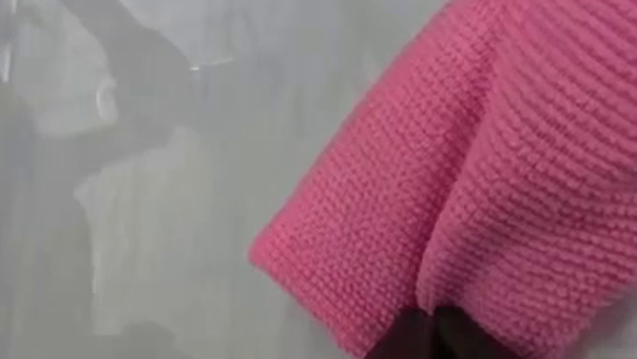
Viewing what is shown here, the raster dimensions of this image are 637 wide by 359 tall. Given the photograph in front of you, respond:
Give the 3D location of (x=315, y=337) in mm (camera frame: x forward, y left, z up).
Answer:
(116, 0, -33)

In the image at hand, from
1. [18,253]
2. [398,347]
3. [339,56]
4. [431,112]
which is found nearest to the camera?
[398,347]

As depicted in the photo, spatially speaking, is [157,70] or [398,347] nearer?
[398,347]

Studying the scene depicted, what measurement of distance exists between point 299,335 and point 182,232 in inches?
1.66

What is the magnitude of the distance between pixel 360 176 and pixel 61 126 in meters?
0.107

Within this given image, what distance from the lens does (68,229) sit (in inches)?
6.33

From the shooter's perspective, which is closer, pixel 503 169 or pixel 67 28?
pixel 503 169

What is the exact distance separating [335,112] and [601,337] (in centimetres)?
7.3

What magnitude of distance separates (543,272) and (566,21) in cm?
4.3

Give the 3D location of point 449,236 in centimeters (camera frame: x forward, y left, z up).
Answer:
(9.9, -2.4, -1.0)

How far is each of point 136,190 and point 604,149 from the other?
11.4 centimetres

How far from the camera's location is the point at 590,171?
87 millimetres

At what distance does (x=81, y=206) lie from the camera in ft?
0.530

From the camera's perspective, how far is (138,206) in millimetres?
151

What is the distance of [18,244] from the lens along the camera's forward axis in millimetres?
168

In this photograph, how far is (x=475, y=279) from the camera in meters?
0.099

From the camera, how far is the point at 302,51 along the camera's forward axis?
0.141m

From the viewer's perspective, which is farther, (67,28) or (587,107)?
(67,28)

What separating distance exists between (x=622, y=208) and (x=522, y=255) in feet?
0.060

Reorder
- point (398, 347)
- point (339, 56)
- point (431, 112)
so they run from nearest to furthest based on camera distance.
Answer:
point (398, 347), point (431, 112), point (339, 56)

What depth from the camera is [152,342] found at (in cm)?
13.5

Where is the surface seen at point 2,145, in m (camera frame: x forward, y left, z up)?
(0.185, 0.096, 0.010)

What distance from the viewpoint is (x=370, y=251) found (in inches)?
4.22
